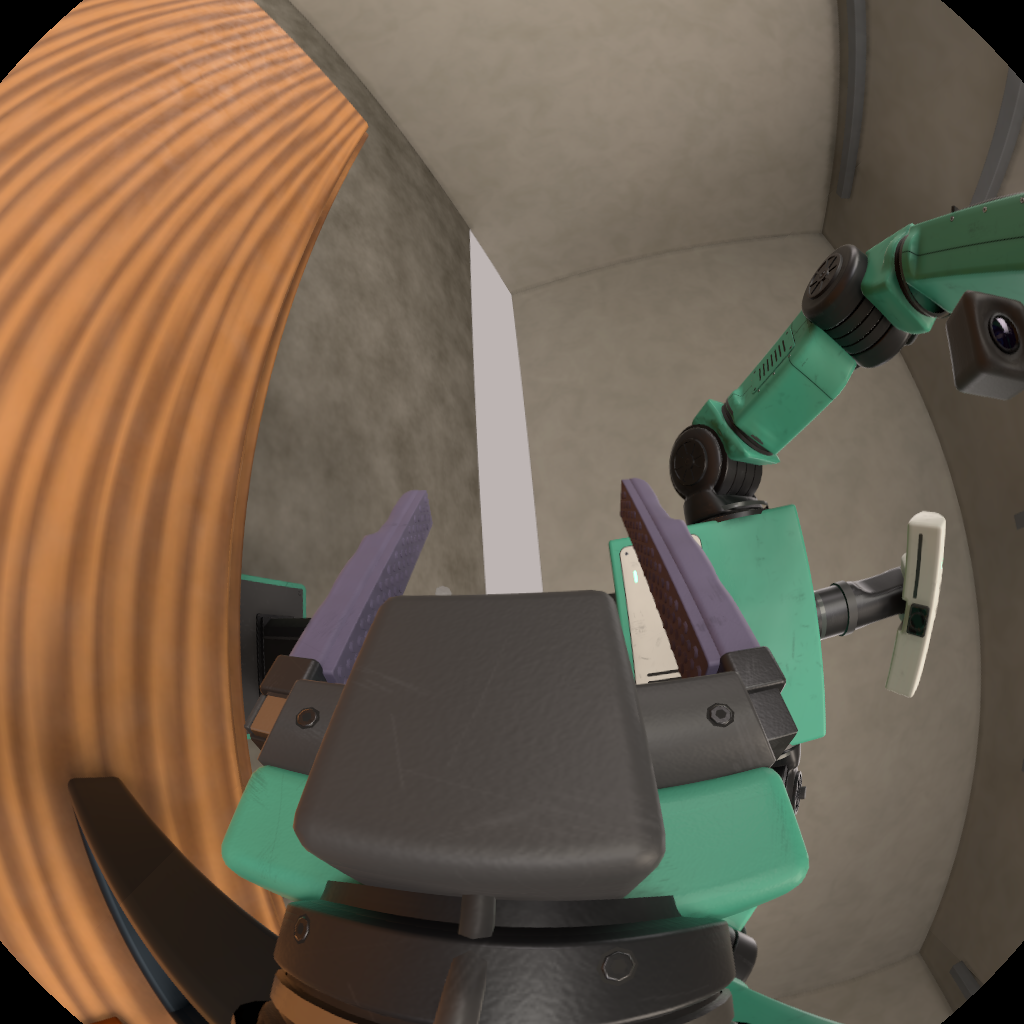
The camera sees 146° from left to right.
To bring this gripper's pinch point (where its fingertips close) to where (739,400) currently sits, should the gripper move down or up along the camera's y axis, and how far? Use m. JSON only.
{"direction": "up", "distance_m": 0.112}

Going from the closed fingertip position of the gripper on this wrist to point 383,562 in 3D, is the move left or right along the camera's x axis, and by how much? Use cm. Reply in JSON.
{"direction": "left", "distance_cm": 4.5}

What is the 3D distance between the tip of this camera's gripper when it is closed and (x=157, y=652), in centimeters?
31.3

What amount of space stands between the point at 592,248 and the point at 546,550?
3.533 m

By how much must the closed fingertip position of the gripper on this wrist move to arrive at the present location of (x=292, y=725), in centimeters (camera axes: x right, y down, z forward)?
(-4.2, 4.0, -11.4)

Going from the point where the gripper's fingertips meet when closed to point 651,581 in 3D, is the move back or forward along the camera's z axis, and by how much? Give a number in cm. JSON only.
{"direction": "back", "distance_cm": 4.8}

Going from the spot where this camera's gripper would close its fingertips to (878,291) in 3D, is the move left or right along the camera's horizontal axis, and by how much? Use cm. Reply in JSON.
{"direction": "right", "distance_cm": 26.0}

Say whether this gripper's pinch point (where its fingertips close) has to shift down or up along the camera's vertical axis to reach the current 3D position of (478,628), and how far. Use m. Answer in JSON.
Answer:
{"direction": "down", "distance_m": 0.018}

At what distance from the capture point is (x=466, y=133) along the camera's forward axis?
8.199ft

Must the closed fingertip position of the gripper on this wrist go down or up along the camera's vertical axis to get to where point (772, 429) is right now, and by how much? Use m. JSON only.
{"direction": "up", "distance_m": 0.078}

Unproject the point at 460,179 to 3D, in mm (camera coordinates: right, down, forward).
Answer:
(-509, -3285, 3006)

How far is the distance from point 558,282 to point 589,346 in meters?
1.180

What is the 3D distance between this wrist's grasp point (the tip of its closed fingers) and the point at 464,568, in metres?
2.228

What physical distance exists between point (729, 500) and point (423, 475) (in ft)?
6.147

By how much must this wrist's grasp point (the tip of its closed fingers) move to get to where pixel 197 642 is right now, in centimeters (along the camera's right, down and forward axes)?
(-27.2, 11.5, 8.8)

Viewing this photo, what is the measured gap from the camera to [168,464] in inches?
10.12

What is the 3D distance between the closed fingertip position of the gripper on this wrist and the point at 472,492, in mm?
2494

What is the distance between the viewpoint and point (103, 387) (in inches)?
7.65

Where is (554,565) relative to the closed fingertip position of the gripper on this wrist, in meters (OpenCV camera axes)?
(0.384, 0.494, 3.481)

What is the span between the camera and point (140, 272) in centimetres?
21.3
